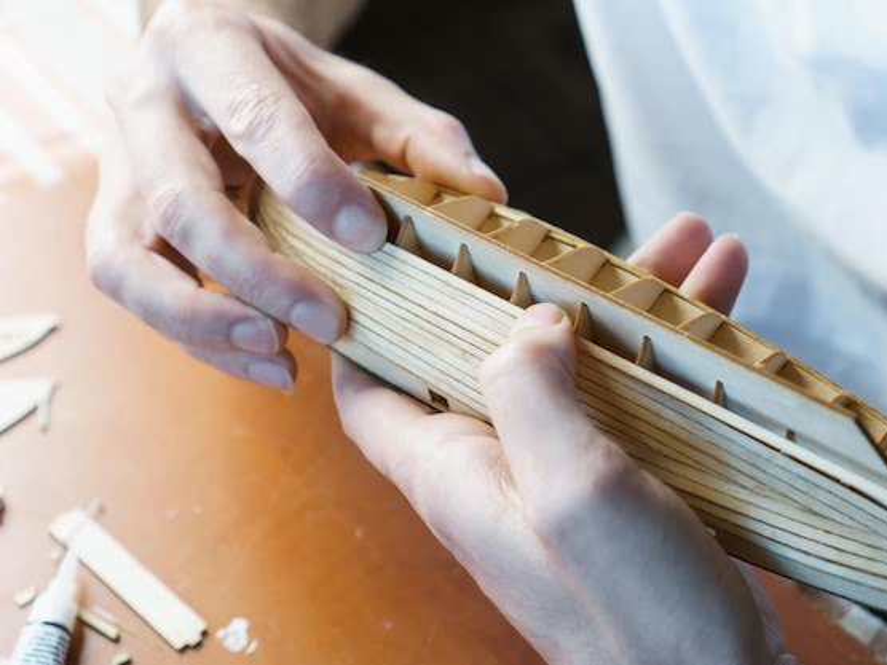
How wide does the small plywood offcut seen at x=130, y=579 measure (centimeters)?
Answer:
1.1 cm, roughly.
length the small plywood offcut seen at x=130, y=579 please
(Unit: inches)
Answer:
close to 2.0 in
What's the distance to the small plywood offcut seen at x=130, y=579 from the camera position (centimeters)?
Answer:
That's 39.1 cm.
